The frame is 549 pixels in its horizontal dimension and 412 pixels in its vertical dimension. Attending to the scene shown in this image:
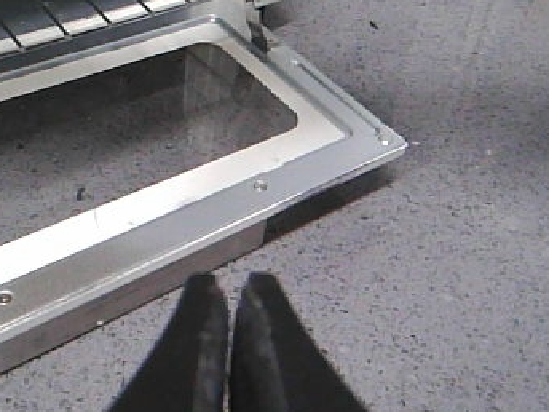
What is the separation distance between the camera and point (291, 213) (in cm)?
39.6

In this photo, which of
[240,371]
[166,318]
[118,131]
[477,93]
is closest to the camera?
[240,371]

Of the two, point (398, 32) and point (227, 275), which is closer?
point (227, 275)

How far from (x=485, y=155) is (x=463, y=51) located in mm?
109

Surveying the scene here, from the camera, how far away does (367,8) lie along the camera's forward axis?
557mm

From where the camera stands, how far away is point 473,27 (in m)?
0.548

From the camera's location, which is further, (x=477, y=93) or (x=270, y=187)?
(x=477, y=93)

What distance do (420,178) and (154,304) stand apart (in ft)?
0.531

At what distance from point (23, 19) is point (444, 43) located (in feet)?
0.905

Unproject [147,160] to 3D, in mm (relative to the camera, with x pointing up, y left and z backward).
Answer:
(24, 67, -415)

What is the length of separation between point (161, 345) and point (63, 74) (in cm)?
34.0

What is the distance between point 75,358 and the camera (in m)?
0.325

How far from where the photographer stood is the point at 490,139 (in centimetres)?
45.6

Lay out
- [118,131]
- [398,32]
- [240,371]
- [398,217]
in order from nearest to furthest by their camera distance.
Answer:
[240,371]
[398,217]
[118,131]
[398,32]

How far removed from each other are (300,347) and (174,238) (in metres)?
0.241

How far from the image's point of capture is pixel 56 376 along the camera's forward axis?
0.319 metres

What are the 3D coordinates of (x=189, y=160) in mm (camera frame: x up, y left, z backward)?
(24, 45, -417)

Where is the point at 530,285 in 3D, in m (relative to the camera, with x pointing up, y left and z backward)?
(-0.035, -0.117, -0.377)

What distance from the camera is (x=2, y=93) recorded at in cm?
38.9

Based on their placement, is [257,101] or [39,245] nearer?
[39,245]

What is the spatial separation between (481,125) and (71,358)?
0.885ft

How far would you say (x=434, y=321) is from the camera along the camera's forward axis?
355 millimetres

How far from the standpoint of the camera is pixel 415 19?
0.551 meters
